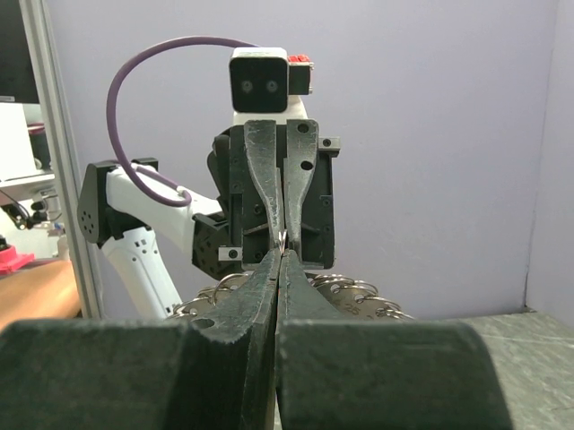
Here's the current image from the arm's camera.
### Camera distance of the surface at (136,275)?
49.1 cm

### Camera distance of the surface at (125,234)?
49.1 cm

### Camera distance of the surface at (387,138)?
75.7 cm

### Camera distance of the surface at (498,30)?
72.7 cm

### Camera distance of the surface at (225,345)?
4.4 cm

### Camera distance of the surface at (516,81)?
75.8 cm

